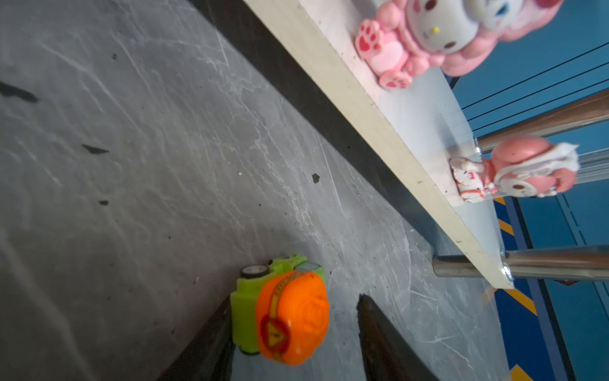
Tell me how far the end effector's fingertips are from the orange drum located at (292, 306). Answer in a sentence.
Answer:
The orange drum located at (292, 306) sits 2.3 centimetres from the gripper's fingertips.
